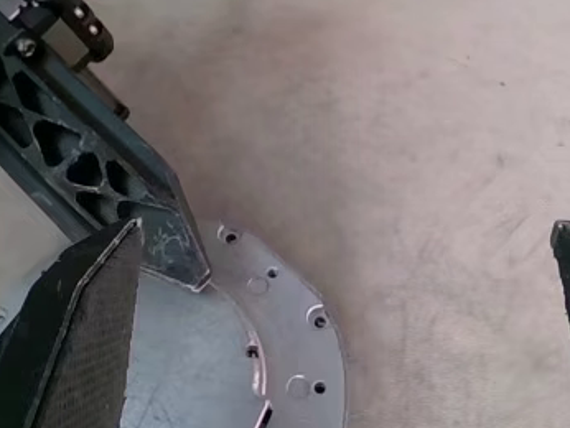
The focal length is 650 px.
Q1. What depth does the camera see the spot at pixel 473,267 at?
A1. 207 millimetres

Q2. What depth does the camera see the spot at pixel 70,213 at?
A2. 174 millimetres

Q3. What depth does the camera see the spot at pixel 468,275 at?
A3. 206 millimetres

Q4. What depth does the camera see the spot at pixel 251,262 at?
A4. 201 millimetres

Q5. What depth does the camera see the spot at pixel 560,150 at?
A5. 218 millimetres

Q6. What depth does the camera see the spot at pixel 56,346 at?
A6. 72 millimetres

